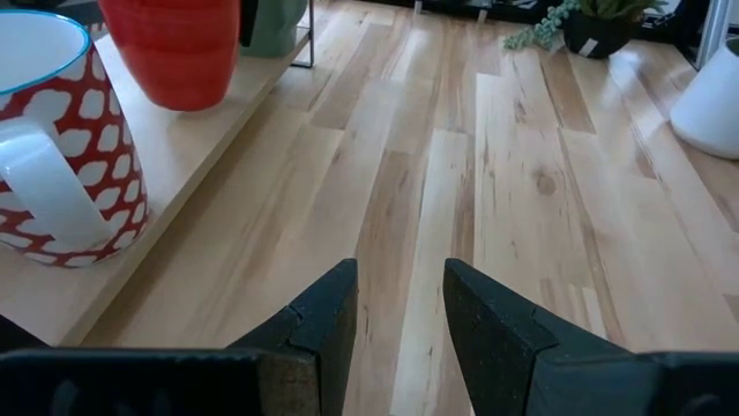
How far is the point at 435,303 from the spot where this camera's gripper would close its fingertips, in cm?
15.0

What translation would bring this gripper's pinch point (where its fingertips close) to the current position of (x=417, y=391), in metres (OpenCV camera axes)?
(0.015, 0.083, 0.101)

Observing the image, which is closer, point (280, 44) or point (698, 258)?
point (698, 258)

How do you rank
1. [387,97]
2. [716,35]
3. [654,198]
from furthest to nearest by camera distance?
[716,35]
[387,97]
[654,198]

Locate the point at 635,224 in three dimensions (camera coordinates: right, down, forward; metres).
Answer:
(0.223, 0.011, 0.314)

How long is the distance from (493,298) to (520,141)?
0.345m

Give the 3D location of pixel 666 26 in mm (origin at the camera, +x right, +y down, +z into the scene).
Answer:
(462, -291, 581)

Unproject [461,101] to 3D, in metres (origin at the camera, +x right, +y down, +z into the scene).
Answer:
(0.103, -0.128, 0.434)

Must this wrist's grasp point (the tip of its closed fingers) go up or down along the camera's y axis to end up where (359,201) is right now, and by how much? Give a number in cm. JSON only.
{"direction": "up", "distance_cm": 2.7}

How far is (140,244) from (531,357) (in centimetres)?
22.3

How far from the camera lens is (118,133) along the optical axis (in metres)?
0.177

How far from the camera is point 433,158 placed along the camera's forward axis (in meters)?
0.357

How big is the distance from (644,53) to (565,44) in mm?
124

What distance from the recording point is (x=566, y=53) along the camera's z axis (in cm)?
54.4

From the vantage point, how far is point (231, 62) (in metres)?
0.280

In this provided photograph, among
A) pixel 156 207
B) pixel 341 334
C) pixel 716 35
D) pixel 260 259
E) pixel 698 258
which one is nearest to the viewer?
pixel 341 334

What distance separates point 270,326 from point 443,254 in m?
0.224

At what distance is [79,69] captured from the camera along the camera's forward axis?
147mm

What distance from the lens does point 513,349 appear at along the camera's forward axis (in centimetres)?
6.6

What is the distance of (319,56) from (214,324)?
0.379 meters

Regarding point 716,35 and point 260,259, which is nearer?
point 260,259

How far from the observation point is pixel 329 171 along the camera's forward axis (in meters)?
0.334

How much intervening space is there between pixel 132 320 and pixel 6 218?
0.310ft

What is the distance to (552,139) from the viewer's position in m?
0.393

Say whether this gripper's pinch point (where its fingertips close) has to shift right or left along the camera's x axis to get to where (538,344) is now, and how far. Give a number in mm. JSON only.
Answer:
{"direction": "right", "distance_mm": 17}

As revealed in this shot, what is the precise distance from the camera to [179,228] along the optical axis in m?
0.279

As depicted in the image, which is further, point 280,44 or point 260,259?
point 280,44
